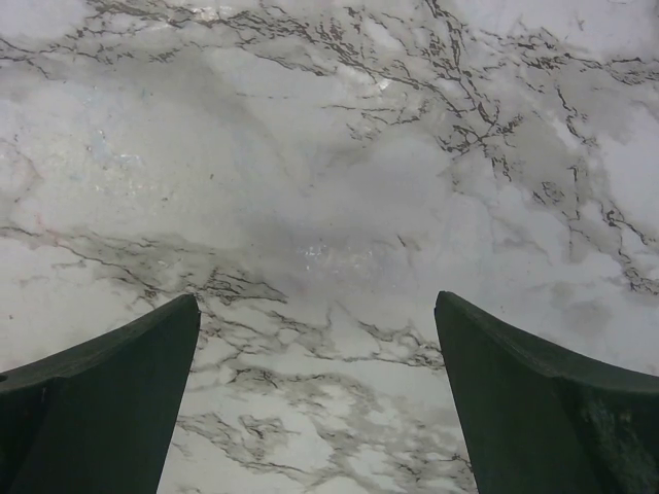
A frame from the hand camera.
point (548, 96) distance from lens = 17.9 cm
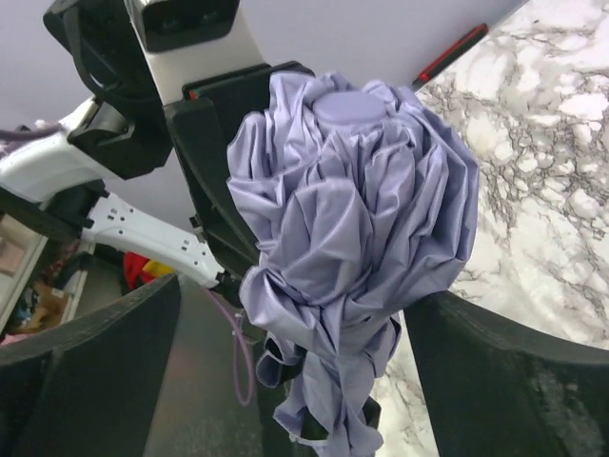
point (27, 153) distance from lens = 36.0 cm
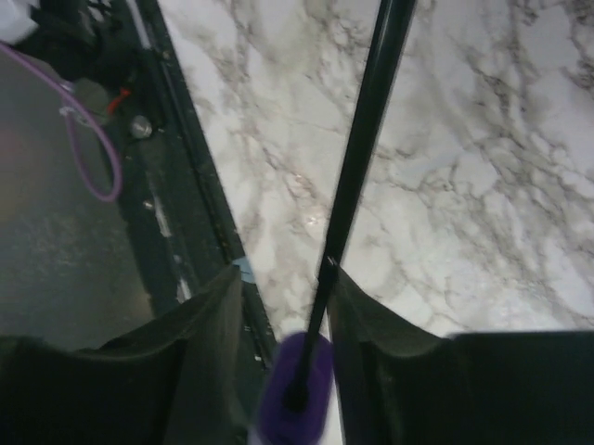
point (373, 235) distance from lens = 37.9 cm
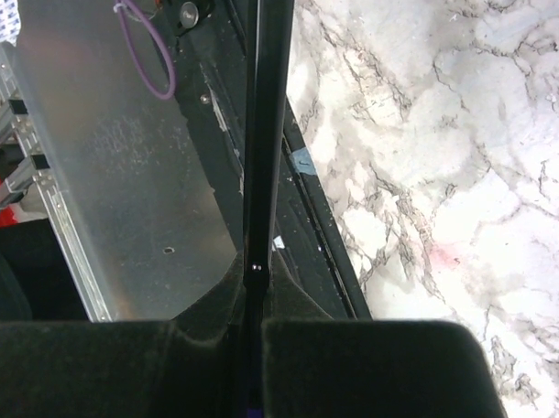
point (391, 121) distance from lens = 35.0 cm
